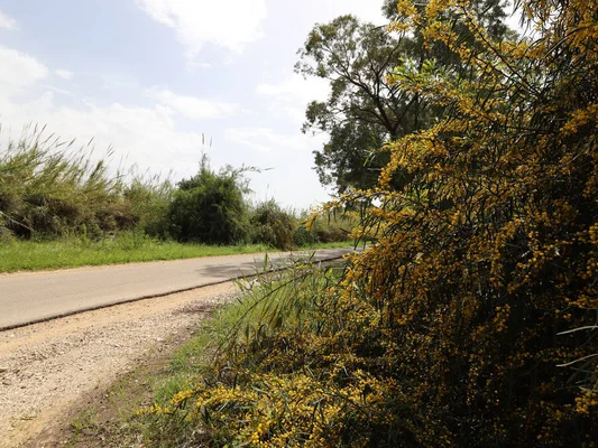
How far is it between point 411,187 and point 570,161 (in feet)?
2.48

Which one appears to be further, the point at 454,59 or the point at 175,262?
the point at 175,262

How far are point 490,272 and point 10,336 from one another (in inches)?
207

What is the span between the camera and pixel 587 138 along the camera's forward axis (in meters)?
1.61

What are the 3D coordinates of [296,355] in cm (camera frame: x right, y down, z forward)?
(-1, 98, 292)

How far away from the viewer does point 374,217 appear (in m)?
2.04

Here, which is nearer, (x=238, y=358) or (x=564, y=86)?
(x=564, y=86)

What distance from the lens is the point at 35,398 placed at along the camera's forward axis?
3.30 meters

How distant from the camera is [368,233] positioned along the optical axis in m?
2.09

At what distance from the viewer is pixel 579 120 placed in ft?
4.83

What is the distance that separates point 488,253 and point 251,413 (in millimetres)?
1583

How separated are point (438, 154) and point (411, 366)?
117 cm

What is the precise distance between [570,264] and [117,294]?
679 cm

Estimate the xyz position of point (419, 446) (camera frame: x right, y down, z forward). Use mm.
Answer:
(580, 1075, 1876)

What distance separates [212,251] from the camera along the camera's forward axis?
13.5 meters

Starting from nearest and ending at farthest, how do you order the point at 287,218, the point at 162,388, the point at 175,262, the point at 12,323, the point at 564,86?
the point at 564,86, the point at 162,388, the point at 12,323, the point at 175,262, the point at 287,218

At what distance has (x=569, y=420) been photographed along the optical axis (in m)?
1.43

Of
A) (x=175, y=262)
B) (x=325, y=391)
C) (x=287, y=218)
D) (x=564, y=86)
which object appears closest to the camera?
(x=564, y=86)

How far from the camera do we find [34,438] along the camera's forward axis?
2782mm

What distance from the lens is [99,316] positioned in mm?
5589

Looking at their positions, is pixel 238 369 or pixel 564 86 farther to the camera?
pixel 238 369

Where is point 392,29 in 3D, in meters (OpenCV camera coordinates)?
(0.54, -1.12, 2.23)

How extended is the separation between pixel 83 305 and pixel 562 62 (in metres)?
6.46
